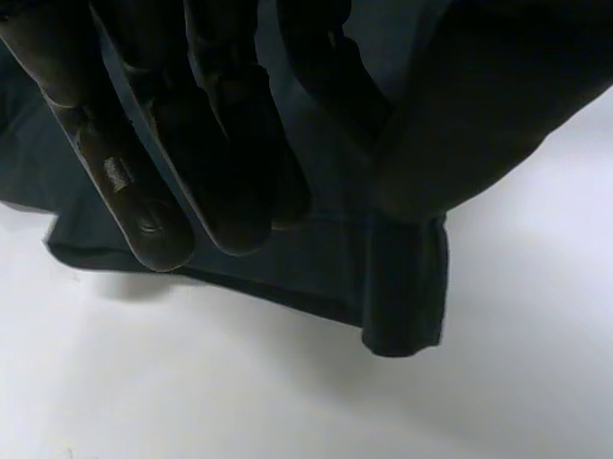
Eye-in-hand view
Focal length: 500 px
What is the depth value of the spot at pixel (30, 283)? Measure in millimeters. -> 352 millimeters
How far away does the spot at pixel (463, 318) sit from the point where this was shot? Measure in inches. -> 8.8 inches
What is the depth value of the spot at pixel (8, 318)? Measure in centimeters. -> 34.8 centimeters
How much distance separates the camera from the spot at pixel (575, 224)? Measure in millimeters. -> 220 millimeters
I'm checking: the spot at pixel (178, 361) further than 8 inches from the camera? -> yes
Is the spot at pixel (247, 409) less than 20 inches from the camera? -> yes
